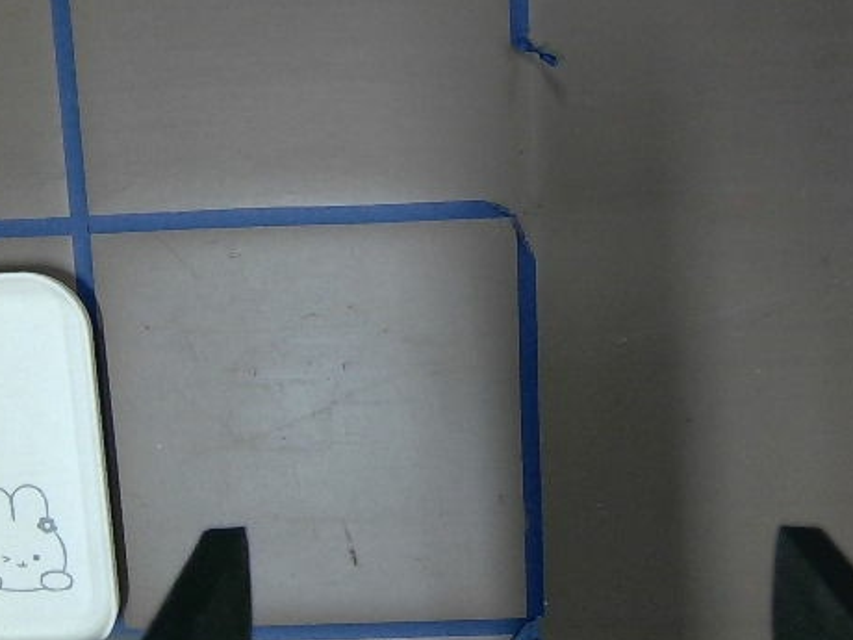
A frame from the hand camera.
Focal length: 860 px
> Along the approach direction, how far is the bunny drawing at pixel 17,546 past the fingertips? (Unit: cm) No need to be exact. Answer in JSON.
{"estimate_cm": 31}
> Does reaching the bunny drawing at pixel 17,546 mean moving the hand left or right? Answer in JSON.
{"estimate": "left"}
